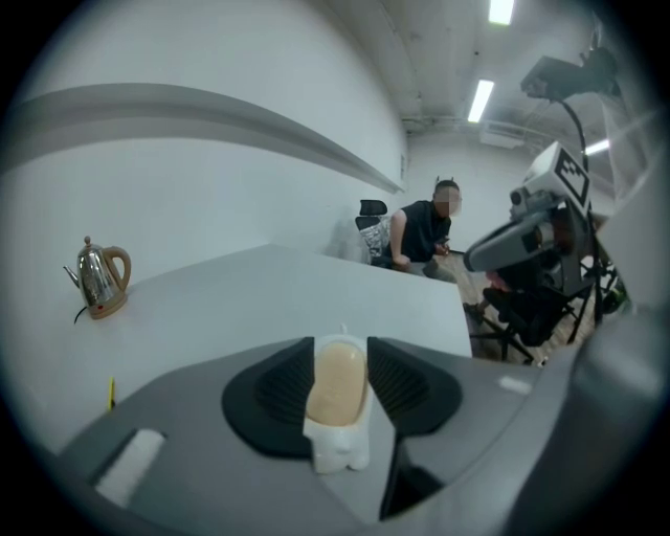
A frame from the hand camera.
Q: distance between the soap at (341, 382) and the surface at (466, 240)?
Around 4.442 m

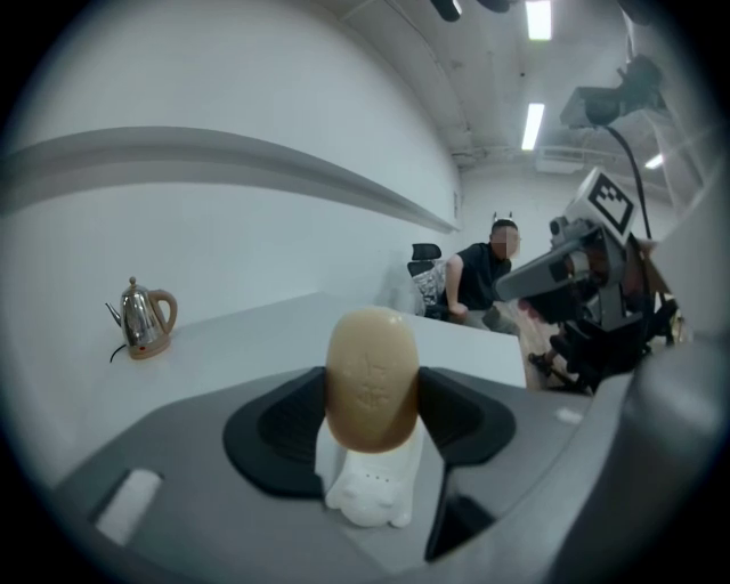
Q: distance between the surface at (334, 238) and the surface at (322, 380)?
Around 1.042 m

